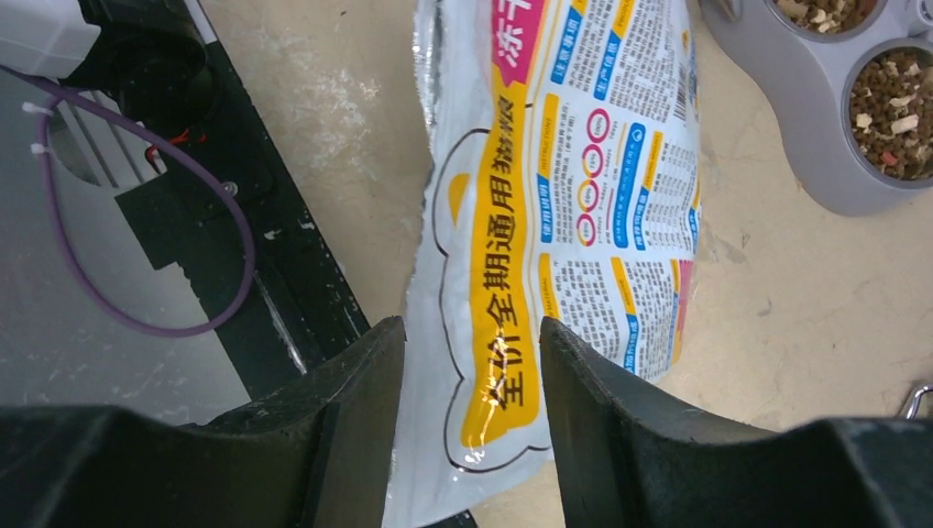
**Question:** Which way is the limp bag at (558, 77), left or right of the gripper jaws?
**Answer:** right

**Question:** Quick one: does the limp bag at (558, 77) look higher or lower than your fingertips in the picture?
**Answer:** higher

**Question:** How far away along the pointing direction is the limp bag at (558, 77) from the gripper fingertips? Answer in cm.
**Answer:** 14.5cm

